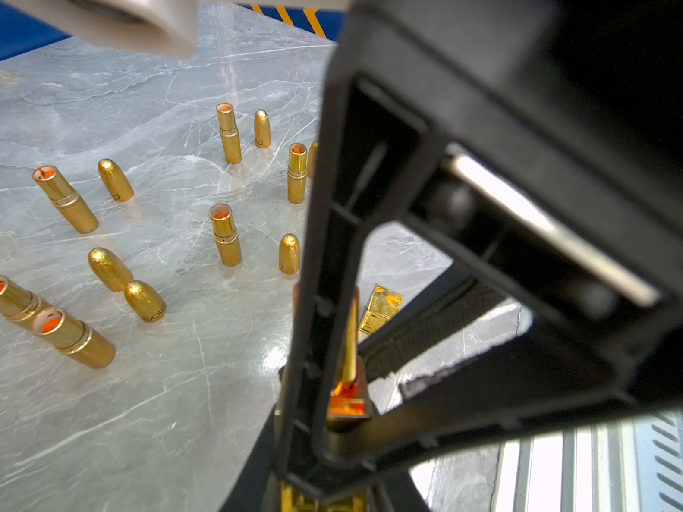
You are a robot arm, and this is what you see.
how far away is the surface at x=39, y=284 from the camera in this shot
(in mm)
~221 mm
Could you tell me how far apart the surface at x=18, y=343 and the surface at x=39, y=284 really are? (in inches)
~1.8 in
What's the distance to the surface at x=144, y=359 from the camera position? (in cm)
~20.6 cm
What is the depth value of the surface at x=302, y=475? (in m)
~0.065 m
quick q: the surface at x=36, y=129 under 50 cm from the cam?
Yes
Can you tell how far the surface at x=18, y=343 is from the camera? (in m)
~0.197 m
